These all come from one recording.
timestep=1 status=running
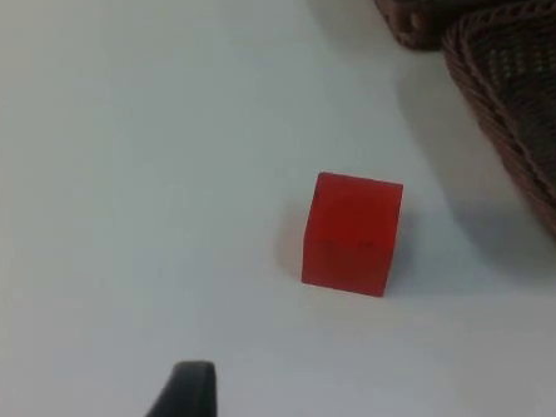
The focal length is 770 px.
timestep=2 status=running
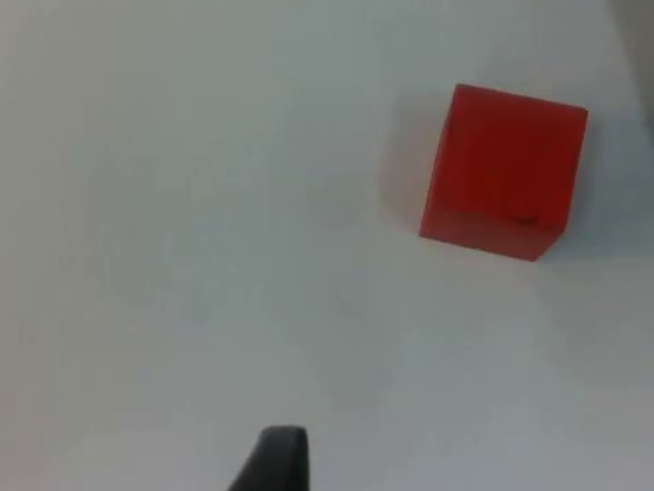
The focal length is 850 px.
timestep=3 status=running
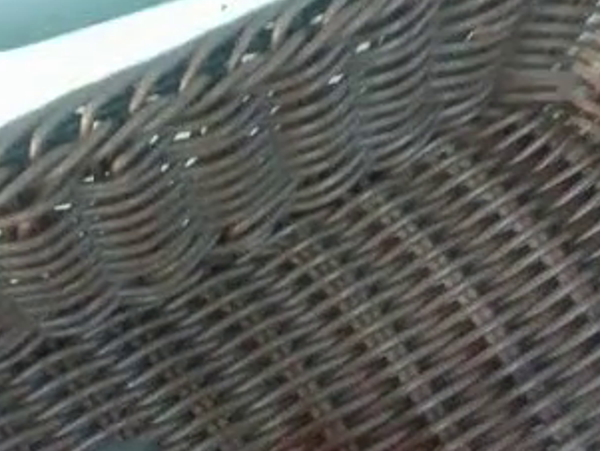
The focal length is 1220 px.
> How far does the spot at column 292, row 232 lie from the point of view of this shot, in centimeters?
31.1 centimeters.
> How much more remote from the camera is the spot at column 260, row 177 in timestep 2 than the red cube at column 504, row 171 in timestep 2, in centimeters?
5.2 centimeters.
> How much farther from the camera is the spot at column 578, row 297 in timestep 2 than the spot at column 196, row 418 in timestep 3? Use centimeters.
5.8 centimeters.
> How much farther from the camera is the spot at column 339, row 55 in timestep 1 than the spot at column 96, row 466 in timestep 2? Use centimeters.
24.4 centimeters.
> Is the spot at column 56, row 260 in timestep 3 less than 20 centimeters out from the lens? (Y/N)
N.
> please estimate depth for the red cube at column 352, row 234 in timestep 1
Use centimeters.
42.3 centimeters.
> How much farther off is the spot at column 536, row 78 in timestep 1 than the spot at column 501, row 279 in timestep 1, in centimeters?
7.6 centimeters.
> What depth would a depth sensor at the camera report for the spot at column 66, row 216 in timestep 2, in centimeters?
36.2 centimeters.
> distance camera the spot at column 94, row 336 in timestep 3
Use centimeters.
29.4 centimeters.
